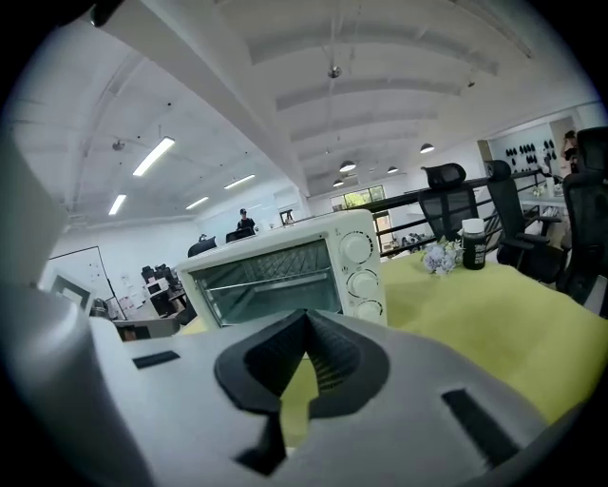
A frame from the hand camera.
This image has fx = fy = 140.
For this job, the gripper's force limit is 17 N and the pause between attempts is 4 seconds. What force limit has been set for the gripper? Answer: The gripper's force limit is set to 17 N.
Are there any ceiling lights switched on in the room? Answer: Yes, several lights on the ceiling are lit.
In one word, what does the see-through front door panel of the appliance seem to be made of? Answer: Glass
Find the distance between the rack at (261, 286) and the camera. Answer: 1.7 ft
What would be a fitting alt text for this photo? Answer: A wide-angle view from a gripper facing a small countertop oven on a table in a bright, open workspace.
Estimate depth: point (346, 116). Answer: 10.0 ft
